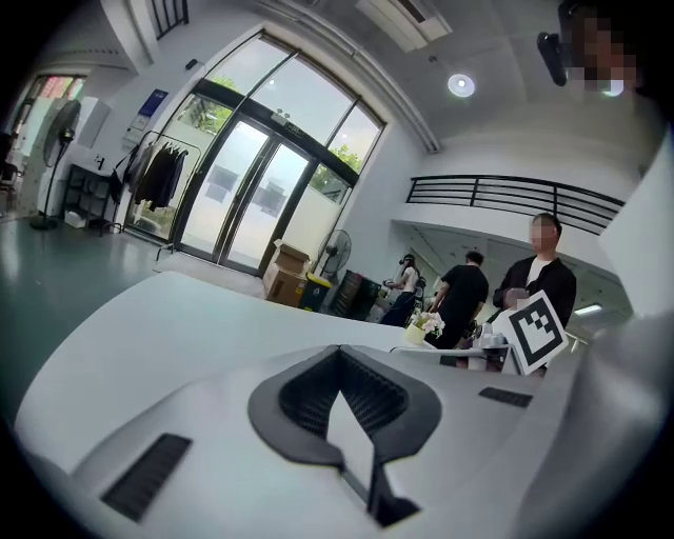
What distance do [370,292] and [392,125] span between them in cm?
364.0

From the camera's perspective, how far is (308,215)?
9.085ft

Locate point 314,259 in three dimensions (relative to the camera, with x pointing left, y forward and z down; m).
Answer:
(0.445, 3.103, -0.172)

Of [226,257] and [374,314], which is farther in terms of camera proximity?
[374,314]

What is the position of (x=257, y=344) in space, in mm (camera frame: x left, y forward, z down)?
(148, 262, 143)

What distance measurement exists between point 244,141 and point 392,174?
2911mm

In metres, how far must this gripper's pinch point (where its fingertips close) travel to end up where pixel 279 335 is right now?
0.269

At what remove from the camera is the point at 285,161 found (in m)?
2.286

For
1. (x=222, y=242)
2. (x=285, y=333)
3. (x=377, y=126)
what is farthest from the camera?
(x=377, y=126)

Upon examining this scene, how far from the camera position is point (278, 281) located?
2030 millimetres

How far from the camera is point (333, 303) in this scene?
2.999 meters

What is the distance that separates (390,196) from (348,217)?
4.008 feet

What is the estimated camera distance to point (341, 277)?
3102mm

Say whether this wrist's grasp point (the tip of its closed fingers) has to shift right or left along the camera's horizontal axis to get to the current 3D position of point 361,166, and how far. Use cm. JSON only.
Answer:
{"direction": "right", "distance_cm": 50.9}

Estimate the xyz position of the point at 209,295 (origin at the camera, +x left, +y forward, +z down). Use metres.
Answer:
(0.300, 0.312, 0.064)

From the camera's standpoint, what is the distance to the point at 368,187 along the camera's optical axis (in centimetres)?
291.5

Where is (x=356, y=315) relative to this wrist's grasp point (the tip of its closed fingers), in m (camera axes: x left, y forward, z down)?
(-0.345, 2.698, 0.803)

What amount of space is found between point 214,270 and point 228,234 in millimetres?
596

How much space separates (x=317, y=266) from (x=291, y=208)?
47.34 inches

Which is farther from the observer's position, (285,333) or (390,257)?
(390,257)

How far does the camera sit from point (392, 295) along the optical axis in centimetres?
434.6

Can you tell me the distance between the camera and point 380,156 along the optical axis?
9.260 ft

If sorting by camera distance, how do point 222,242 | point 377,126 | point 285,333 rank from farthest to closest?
1. point 377,126
2. point 222,242
3. point 285,333

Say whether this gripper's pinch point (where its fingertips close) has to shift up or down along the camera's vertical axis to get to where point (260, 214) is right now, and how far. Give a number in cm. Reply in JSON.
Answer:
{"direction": "up", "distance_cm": 93.2}

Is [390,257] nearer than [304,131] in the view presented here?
No

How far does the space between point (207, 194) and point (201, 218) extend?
37.3 cm

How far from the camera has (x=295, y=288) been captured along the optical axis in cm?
217.5
